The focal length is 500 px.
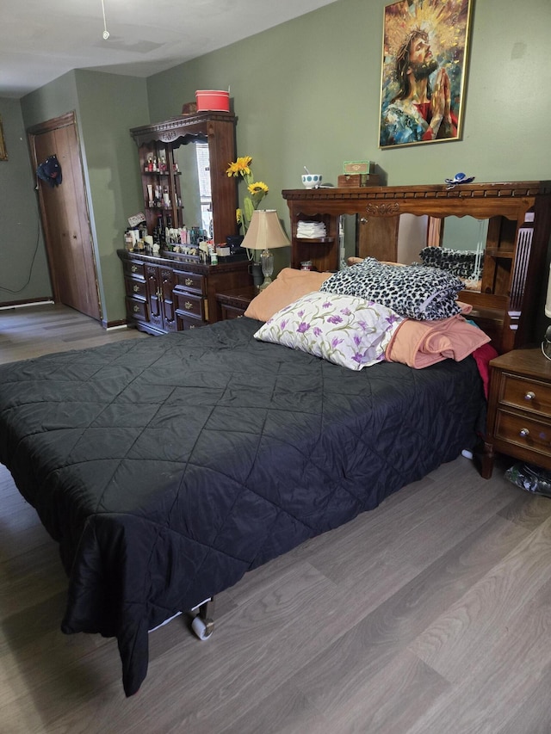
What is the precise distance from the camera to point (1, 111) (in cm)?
575

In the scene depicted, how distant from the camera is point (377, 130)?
3.05 metres

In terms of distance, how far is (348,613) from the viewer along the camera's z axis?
1.70m

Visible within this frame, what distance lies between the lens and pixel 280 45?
3.49 m

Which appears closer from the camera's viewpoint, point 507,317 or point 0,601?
point 0,601

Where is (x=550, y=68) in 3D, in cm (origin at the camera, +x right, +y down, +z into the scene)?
(123, -134, 226)

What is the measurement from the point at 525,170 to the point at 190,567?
2320mm

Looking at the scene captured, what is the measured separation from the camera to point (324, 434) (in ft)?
5.75

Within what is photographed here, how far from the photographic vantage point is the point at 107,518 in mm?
1294

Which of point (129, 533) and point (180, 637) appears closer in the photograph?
point (129, 533)

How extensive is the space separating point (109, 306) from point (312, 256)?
2.61 meters

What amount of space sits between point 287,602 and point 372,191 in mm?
2161

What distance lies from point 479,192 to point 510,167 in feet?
0.99

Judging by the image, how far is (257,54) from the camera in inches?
145

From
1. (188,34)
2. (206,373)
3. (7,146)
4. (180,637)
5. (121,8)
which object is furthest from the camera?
(7,146)

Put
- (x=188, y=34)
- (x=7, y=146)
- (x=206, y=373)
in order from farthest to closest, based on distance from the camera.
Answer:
(x=7, y=146)
(x=188, y=34)
(x=206, y=373)

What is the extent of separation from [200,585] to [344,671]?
50 centimetres

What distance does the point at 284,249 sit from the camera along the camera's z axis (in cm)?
394

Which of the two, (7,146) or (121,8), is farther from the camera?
(7,146)

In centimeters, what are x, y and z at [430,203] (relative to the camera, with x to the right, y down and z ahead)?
(79, -83, 257)

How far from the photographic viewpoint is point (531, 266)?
234 centimetres

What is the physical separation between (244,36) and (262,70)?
0.30 metres

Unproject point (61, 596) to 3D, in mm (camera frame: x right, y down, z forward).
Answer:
(-769, 827, 1814)
